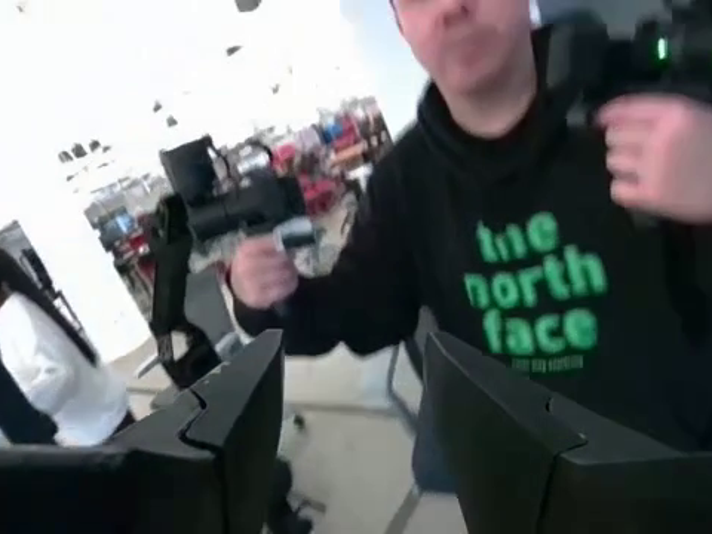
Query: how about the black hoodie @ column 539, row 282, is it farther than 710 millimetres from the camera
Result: No.
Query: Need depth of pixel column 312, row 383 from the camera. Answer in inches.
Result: Estimated at 140.8 inches.
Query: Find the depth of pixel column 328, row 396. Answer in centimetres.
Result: The depth is 331.5 centimetres.
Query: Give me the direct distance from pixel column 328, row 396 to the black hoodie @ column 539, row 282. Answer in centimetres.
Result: Somewhere around 294.4 centimetres.
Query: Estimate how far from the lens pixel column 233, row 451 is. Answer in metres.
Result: 0.059 metres.
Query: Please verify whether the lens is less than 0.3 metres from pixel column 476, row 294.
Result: No.
